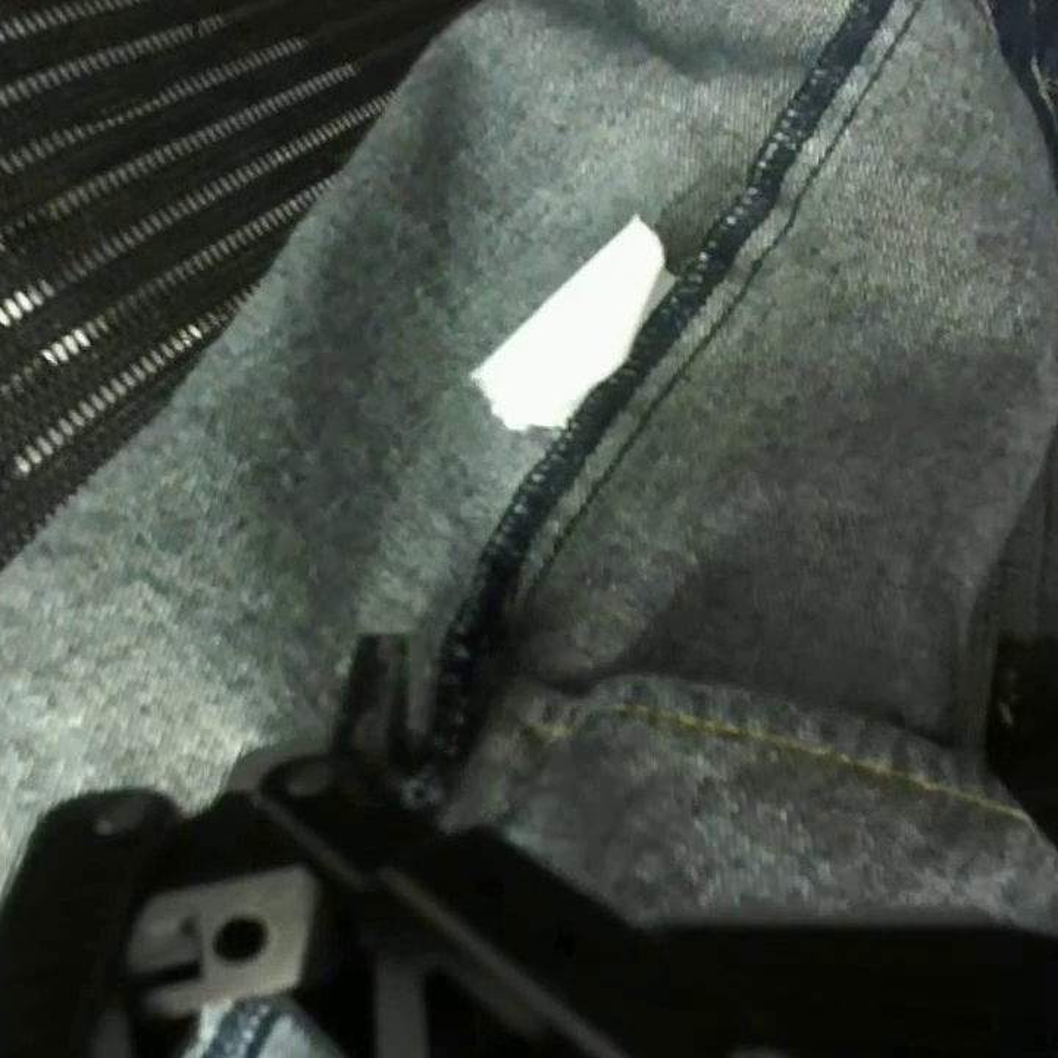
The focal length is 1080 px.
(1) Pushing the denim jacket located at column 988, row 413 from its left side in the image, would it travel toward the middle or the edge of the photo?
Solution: the edge
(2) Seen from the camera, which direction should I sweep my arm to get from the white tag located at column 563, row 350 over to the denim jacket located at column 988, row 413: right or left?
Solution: right
